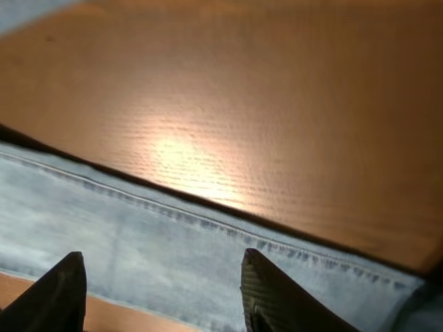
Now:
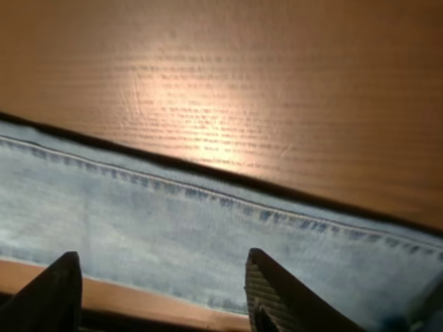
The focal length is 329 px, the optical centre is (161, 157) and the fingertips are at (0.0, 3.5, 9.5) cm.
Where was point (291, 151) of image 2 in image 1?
[280, 195]
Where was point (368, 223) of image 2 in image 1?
[339, 254]
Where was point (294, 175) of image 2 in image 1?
[283, 213]
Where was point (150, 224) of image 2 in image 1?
[169, 250]
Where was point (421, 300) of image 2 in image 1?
[387, 327]
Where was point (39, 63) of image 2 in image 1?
[104, 119]
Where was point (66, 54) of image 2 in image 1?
[124, 115]
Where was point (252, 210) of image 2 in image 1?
[251, 240]
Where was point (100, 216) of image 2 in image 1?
[128, 241]
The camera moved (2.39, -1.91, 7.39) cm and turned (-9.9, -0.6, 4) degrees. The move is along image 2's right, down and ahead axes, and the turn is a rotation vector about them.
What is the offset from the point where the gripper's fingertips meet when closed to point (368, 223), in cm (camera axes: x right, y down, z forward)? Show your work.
In image 1: (339, 254)
Lens distortion: small
With the camera's turn undone = (339, 254) rotated by (9.9, 0.6, -4) degrees = (342, 183)
Shift in y = 183 - 223 = -40 px
Pixels from centre = 183 - 157 = 26 px
Depth = (focal length × move down - pixels from centre × move ahead) / shift = (329 × (-1.91) - 26 × 7.39) / (-40) = (-628.39 - 192.14) / (-40) = -820.53 / (-40) = 20.5 cm
Right of the camera = (x - centre x) × depth / focal length = (368 - 161) × 20.5 / 329 = 12.9 cm
Down from the camera = (y - centre y) × depth / focal length = (223 - 157) × 20.5 / 329 = 4.1 cm
Offset = (right, down, depth) - fingertips = (12.9, 4.1, 20.5) - (0.0, 3.5, 9.5) = (12.9, 0.6, 11.0) cm
Between the fingers? no
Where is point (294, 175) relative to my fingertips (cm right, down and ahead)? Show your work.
In image 1: (283, 213)
Lens distortion: small
With the camera's turn undone = (283, 213) rotated by (9.9, 0.6, -4) degrees = (287, 147)
Shift in y = 147 - 175 = -28 px
Pixels from centre = 147 - 157 = -10 px
Depth = (focal length × move down - pixels from centre × move ahead) / shift = (329 × (-1.91) - (-10) × 7.39) / (-28) = (-628.39 - (-73.9)) / (-28) = -554.49 / (-28) = 19.8 cm
Right of the camera = (x - centre x) × depth / focal length = (294 - 161) × 19.8 / 329 = 8.0 cm
Down from the camera = (y - centre y) × depth / focal length = (175 - 157) × 19.8 / 329 = 1.1 cm
Offset = (right, down, depth) - fingertips = (8.0, 1.1, 19.8) - (0.0, 3.5, 9.5) = (8.0, -2.4, 10.3) cm
Between the fingers? no
